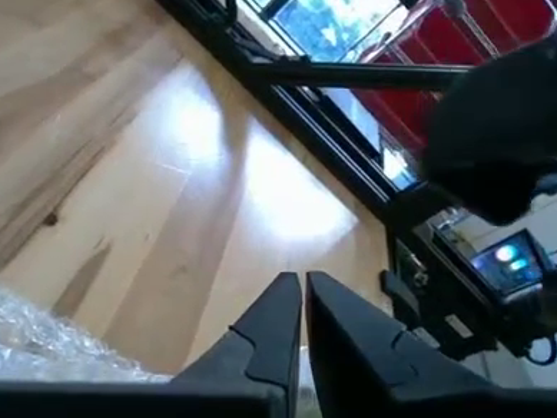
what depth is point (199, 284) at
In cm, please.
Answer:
27.7cm
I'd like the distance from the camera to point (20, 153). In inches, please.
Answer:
8.9in
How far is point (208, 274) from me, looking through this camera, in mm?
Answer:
287mm
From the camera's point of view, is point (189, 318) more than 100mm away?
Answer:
yes
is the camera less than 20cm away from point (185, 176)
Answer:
no
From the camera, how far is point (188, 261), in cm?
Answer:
28.0cm
